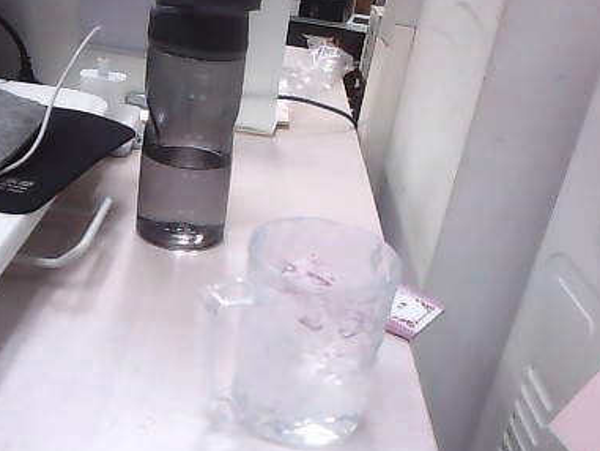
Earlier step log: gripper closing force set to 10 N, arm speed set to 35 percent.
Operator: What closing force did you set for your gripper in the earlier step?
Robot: 10 N
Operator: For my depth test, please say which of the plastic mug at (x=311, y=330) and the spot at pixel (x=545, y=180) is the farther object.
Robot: spot at pixel (x=545, y=180)
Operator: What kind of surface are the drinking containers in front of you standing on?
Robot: A pale pinkish desktop
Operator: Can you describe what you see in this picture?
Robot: A clear mug with a handle stands on a pale desk in front of a dark, see-through bottle partly filled with liquid, with a black mat and a white cable off to the left.
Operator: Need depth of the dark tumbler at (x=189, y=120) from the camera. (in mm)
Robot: 510
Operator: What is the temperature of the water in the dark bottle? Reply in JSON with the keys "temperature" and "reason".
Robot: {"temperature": null, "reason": "A photo can't show how warm or cold the water is."}
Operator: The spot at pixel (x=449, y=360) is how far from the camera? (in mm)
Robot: 598
